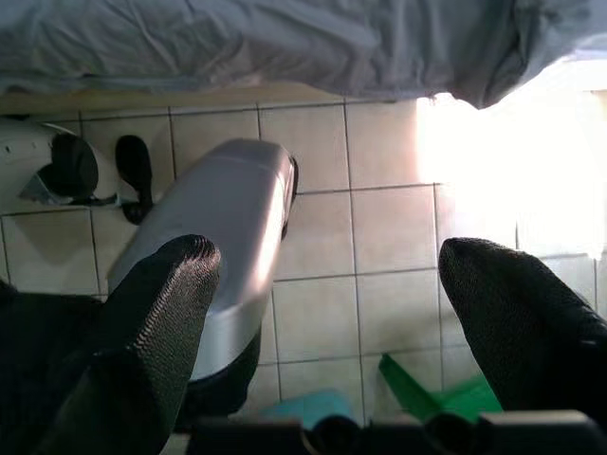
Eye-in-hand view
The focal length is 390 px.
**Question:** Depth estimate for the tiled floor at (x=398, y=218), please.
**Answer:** 84.9 cm.

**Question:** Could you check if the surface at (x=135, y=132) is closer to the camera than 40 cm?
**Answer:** No.

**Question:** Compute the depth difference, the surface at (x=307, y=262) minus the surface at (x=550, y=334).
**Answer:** 79.2 cm.

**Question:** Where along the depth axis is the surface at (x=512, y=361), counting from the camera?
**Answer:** 7.3 cm.

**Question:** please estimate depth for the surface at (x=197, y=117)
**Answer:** 79.8 cm.

